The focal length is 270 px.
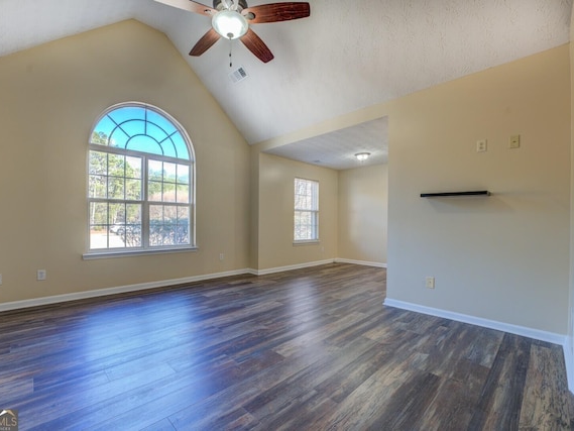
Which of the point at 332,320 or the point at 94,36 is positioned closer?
the point at 332,320

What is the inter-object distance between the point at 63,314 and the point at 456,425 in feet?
12.2

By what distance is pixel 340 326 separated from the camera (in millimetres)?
2825

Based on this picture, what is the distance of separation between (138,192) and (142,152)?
0.62m

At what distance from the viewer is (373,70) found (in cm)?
330

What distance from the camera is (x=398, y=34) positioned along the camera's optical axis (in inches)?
114

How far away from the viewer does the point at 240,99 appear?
4.71 metres

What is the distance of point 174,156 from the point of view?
14.9ft

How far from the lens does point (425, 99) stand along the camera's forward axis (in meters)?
3.25

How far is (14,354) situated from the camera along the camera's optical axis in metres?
2.09

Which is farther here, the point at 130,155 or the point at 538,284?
the point at 130,155

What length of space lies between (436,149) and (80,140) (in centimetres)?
450

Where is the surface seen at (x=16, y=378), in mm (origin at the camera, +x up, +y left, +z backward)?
(-1100, 1834, -1786)

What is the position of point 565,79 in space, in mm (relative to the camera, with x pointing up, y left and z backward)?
(1195, -2435, -2510)

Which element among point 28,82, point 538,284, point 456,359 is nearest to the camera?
point 456,359

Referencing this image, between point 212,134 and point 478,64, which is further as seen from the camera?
point 212,134

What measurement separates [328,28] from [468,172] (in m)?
2.20

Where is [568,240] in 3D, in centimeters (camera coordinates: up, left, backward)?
(-22, -244, -249)

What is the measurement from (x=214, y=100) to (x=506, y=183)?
14.9 feet

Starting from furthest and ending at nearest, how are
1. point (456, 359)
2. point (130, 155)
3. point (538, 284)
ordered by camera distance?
point (130, 155), point (538, 284), point (456, 359)

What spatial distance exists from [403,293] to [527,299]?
114 cm

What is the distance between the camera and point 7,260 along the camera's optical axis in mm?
3073

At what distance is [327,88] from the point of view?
377 centimetres
